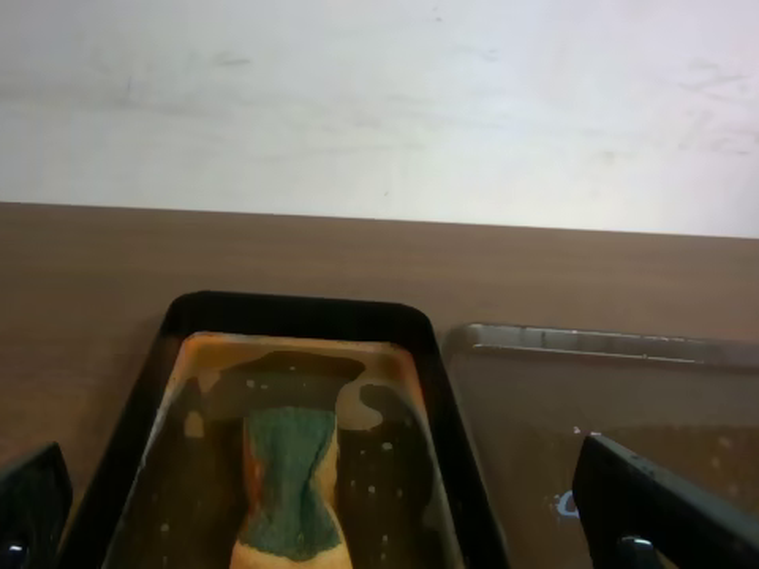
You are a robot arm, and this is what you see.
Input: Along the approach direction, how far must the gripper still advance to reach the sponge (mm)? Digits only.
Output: 94
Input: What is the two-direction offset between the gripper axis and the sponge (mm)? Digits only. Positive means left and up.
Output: 16, -141
